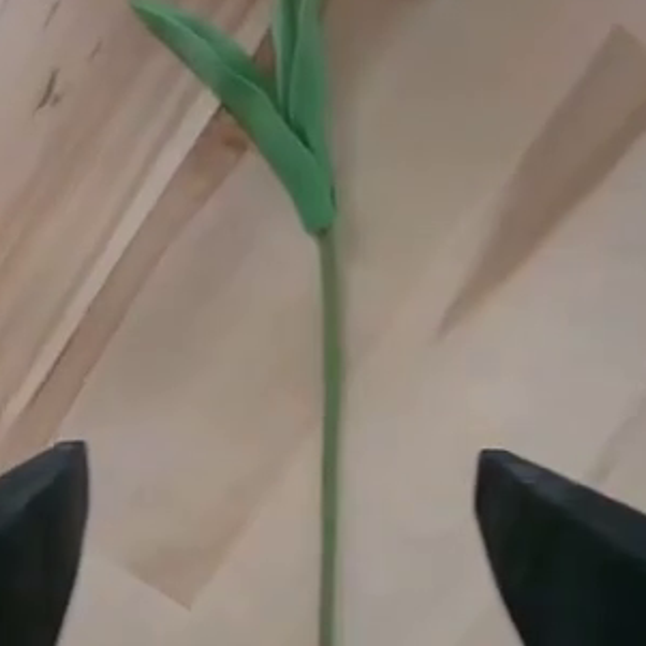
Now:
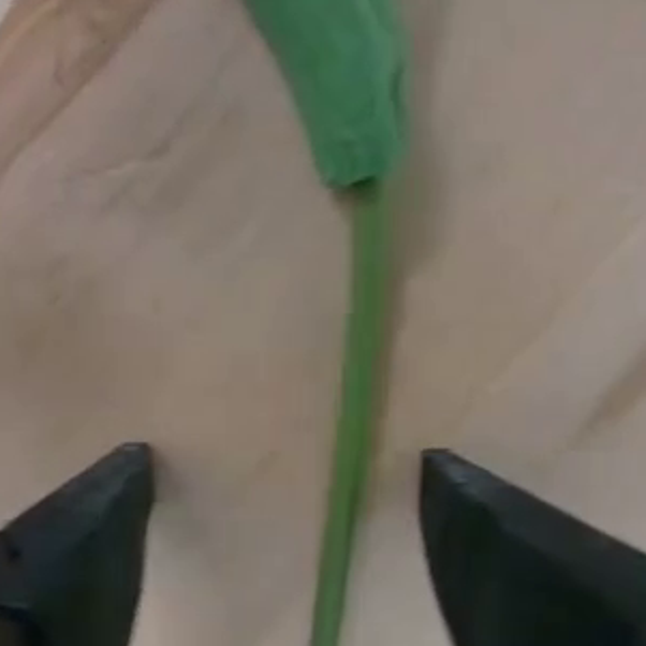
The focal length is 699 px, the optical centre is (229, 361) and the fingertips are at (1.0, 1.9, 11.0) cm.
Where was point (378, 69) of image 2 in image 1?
[324, 186]
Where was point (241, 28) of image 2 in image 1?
[269, 174]
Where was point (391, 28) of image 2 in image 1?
[328, 171]
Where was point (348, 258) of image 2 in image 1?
[321, 260]
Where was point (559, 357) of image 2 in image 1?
[420, 297]
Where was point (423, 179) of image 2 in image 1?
[348, 227]
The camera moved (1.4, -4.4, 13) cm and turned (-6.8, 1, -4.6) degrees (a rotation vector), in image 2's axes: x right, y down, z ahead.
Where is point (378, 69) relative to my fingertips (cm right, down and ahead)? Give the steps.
Match in image 1: (324, 186)
Lens distortion: small
With the camera's turn undone = (324, 186) rotated by (6.8, -1, 4.6) degrees = (333, 103)
Disparity in x = 333 - 378 = -45 px
Pixels from centre = 333 - 229 = 104 px
Depth = (focal length · move right - pixels from centre · move ahead) / disparity = (699 · 1.4 - 104 · 13) / (-45) = (978.6 - 1352) / (-45) = -373.4 / (-45) = 8.3 cm
Right of the camera = (x - centre x) · depth / focal length = (378 - 229) · 8.3 / 699 = 1.8 cm
Down from the camera = (y - centre y) · depth / focal length = (69 - 361) · 8.3 / 699 = -3.5 cm
From the fingertips = (right, down, depth) - fingertips = (1.8, -3.5, 8.3) - (1.0, 1.9, 11.0) = (0.8, -5.4, -2.7) cm
Would closing now pinch that exact spot? no
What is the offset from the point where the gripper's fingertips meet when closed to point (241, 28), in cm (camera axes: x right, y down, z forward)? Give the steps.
Match in image 1: (269, 174)
Lens distortion: small
With the camera's turn undone = (269, 174) rotated by (6.8, -1, 4.6) degrees = (277, 86)
Disparity in y = 86 - 28 = 58 px
Pixels from centre = 86 - 361 = -275 px
Depth = (focal length · move down - pixels from centre · move ahead) / disparity = (699 · (-4.4) - (-275) · 13) / 58 = (-3075.6 - (-3575)) / 58 = 499.4 / 58 = 8.6 cm
Right of the camera = (x - centre x) · depth / focal length = (241 - 229) · 8.6 / 699 = 0.1 cm
Down from the camera = (y - centre y) · depth / focal length = (28 - 361) · 8.6 / 699 = -4.1 cm
From the fingertips = (right, down, depth) - fingertips = (0.1, -4.1, 8.6) - (1.0, 1.9, 11.0) = (-0.9, -6.0, -2.4) cm
Would closing now pinch that exact spot? no
